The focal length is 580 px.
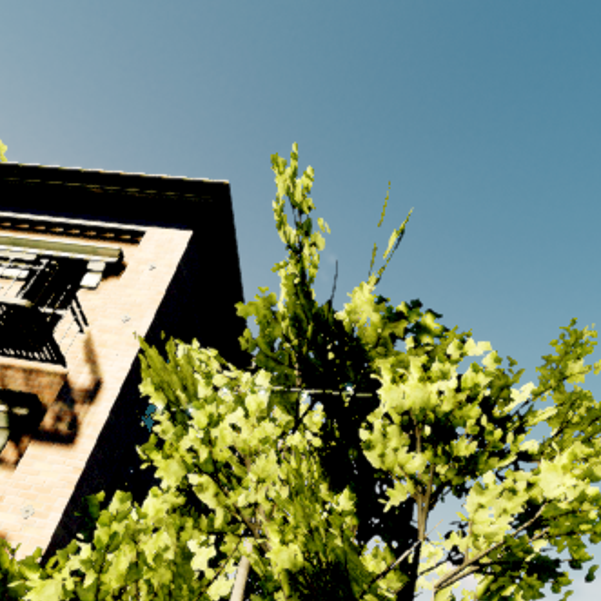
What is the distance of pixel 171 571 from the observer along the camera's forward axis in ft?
14.2

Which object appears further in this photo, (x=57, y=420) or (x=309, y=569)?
(x=57, y=420)

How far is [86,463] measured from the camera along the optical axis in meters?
7.34

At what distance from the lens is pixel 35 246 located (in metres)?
10.1

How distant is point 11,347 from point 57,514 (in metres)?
2.78

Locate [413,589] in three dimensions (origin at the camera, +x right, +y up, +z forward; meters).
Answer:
(1.05, -2.69, 5.72)

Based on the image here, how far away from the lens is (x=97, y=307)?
9.38 meters

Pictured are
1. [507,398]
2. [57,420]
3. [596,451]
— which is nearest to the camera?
[507,398]

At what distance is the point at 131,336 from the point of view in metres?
8.65

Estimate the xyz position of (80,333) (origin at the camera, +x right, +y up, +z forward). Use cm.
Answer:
(-342, -49, 899)

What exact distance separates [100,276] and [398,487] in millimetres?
6630

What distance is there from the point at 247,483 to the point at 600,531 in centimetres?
277

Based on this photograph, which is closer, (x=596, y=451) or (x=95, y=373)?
(x=596, y=451)

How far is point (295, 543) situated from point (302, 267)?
2.59 meters

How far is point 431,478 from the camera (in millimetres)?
5054

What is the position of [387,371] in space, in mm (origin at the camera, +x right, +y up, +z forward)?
(728, -580, 4974)

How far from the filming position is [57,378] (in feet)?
27.8

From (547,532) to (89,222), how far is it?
349 inches

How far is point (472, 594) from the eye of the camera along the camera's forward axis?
552 cm

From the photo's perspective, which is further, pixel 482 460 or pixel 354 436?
pixel 354 436

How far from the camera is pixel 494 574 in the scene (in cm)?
456

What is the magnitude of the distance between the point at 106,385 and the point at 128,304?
1506mm

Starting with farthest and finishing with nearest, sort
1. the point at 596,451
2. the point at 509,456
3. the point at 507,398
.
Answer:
the point at 596,451, the point at 507,398, the point at 509,456
